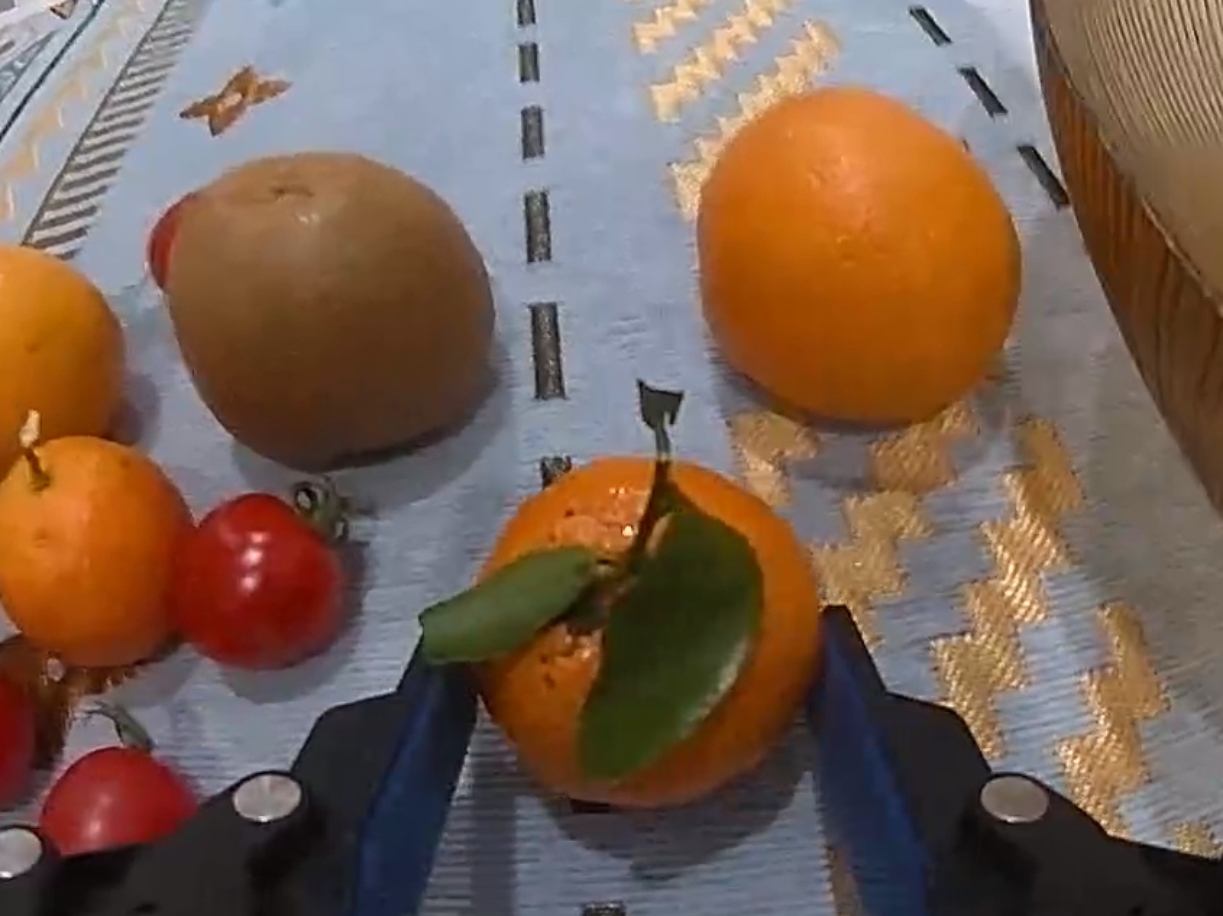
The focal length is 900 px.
Q: If you convert top-origin pixel y to y-up coordinates using y' = height - y, which has the larger y', the orange at [857, 255] or the leafy mandarin at [647, 631]?
A: the orange
Q: Sorting detections by x descending, would the orange at [857, 255] come before or after an object sitting exactly at the image centre?
A: before
Q: From the camera's view, to catch the leafy mandarin at [647, 631] before it topples sideways into the orange at [857, 255], put the support on its left or right side?
A: right
Q: Pulling a blind down over this picture from the top, which disappears first: the leafy mandarin at [647, 631] or the orange at [857, 255]?
A: the orange
